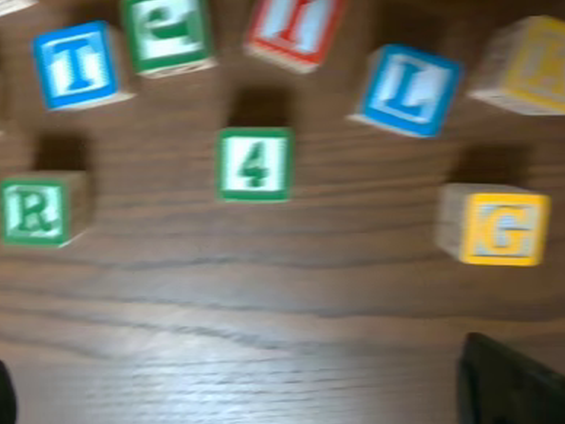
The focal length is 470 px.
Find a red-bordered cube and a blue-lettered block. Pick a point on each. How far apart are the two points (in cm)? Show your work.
Red-bordered cube: at (299, 9), depth ≈ 18.3 cm
Blue-lettered block: at (415, 77), depth ≈ 18.4 cm
Difference in the image plane ≈ 5.3 cm
Depth difference = 18.4 - 18.3 = 0.1 cm
Distance = √(difference in the image plane² + depth difference²) = √(5.3² + 0.1²) = 5.3 cm
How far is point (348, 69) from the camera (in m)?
0.214
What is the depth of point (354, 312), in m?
0.237
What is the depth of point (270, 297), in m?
0.239
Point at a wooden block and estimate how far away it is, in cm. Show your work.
Location: (492, 220)
Edge pixels: (490, 264), (495, 185)
Apparent span = √((495 - 490)² + (264 - 185)²) = 79 px
Actual span ≈ 3.3 cm
Depth = focal length × actual span / apparent span = 470 × 3.3 / 79 = 19.6 cm
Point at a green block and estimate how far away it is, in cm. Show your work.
Location: (165, 13)
Edge pixels: (126, 38), (208, 23)
Apparent span = √((208 - 126)² + (38 - 23)²) = 83 px
Actual span ≈ 3.3 cm
Depth = focal length × actual span / apparent span = 470 × 3.3 / 83 = 18.7 cm
